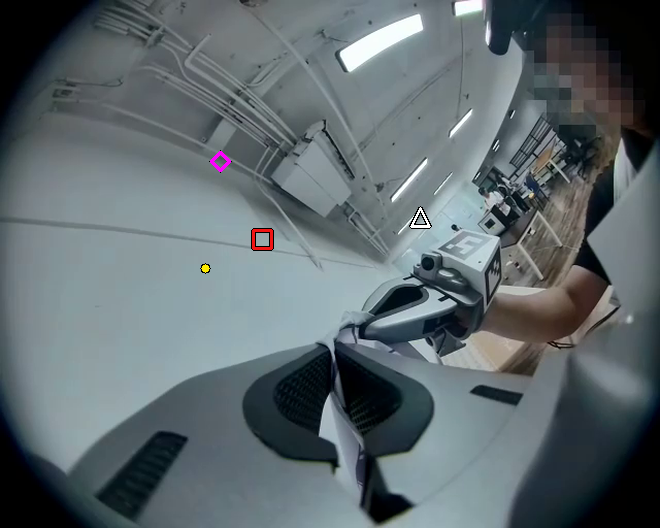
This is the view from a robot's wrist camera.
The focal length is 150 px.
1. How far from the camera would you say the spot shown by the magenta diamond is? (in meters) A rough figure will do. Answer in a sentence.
From where the picture was taken, the spot shown by the magenta diamond is about 1.0 m away.
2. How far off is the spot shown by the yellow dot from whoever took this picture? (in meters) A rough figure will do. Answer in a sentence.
The z-distance from the camera to the spot shown by the yellow dot is 0.4 m.
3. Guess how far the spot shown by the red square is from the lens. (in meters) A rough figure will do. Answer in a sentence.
By my estimate, the spot shown by the red square is 0.8 m from the camera.
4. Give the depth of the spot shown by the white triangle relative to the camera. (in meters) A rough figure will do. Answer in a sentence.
The range from the camera to the spot shown by the white triangle is 5.5 m.
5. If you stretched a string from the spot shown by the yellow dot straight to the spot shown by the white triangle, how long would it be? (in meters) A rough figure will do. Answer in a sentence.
Taking depth into account, the spot shown by the yellow dot and the spot shown by the white triangle are 6.7 m apart.
